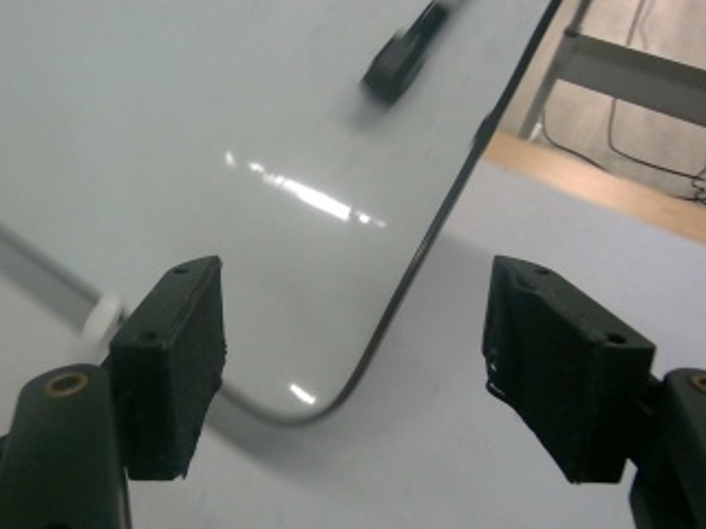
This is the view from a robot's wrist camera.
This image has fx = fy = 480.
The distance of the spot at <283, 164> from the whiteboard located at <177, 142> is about 5.7 cm.
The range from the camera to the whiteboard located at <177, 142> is 22.4 cm.
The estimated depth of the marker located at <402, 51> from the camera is 19.7 cm.
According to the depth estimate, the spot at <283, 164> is 21.1 cm from the camera.
